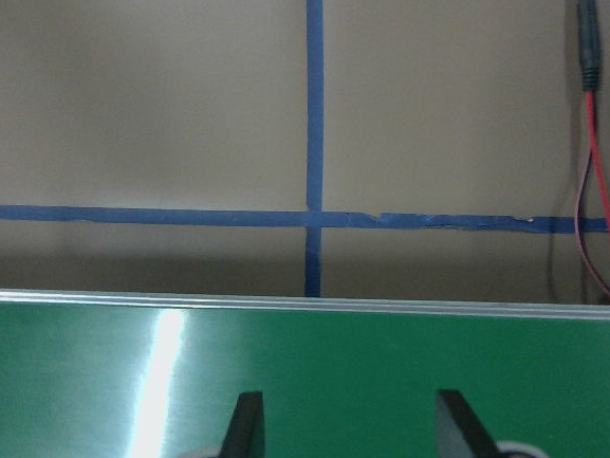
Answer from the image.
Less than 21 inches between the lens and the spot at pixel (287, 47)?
yes
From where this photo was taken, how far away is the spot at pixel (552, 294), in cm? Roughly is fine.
29 centimeters or so.
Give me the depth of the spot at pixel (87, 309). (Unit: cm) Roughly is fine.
Roughly 26 centimeters.
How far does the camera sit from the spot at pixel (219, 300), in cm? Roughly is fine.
Its depth is about 26 centimeters.
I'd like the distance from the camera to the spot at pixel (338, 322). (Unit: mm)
Somewhere near 241 millimeters.
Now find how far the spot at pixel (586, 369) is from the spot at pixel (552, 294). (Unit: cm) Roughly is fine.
About 7 centimeters, straight-line.
